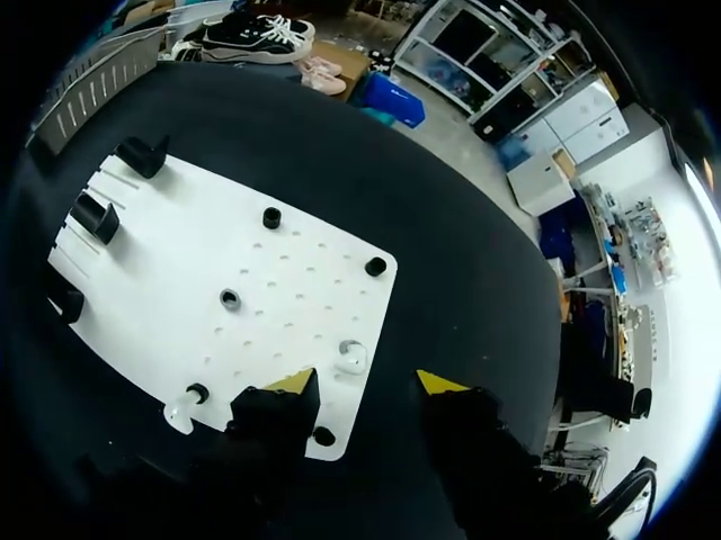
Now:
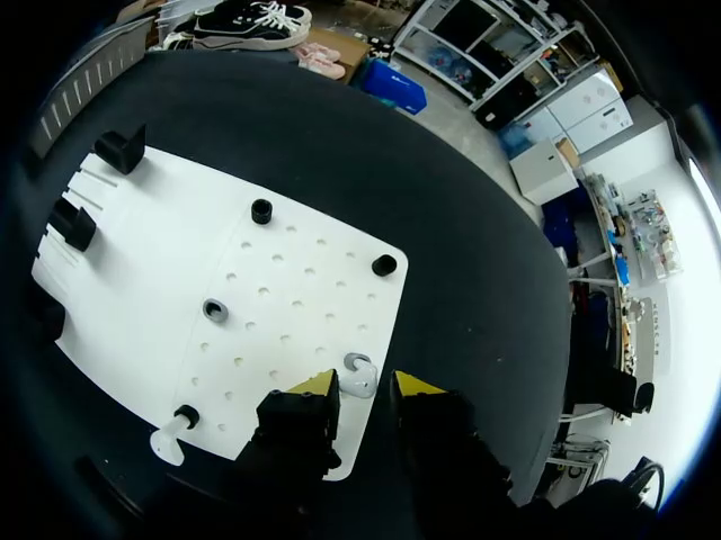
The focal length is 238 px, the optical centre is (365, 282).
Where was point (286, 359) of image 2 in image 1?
[289, 343]
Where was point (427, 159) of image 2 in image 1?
[418, 173]
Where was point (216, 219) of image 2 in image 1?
[232, 223]
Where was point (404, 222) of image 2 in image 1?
[395, 230]
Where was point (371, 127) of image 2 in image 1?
[367, 144]
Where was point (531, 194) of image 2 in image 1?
[528, 205]
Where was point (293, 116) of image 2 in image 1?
[298, 133]
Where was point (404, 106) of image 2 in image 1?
[403, 119]
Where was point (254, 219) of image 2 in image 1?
[264, 224]
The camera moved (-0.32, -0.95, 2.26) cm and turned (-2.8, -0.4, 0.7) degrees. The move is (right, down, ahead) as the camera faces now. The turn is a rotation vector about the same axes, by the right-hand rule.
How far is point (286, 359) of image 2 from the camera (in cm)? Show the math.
Match in image 1: (289, 343)
Lens distortion: small
Without the rotation = (289, 343) rotated by (2.8, 0.4, -0.7) degrees = (292, 332)
Parallax in y = 332 - 359 = -27 px
Pixels from centre = 332 - 282 = 50 px
Depth = (focal length * move down - pixels from centre * move ahead) / parallax = (238 * (-0.95) - 50 * 2.26) / (-27) = (-226.1 - 113) / (-27) = -339.1 / (-27) = 12.6 cm
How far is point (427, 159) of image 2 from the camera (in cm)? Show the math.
Match in image 1: (418, 173)
Lens distortion: too large to triangulate
Depth: about 21.5 cm
